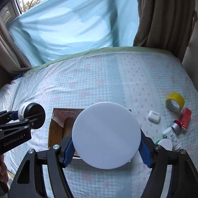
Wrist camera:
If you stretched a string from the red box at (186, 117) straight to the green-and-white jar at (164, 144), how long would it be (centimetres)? 17.7 cm
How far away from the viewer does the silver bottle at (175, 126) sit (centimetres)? 28.1 cm
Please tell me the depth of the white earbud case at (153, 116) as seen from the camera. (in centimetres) 35.3 cm
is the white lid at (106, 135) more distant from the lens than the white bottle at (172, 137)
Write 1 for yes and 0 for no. 0
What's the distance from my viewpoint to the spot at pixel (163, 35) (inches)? 19.4 in
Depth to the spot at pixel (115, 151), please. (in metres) 0.075 m
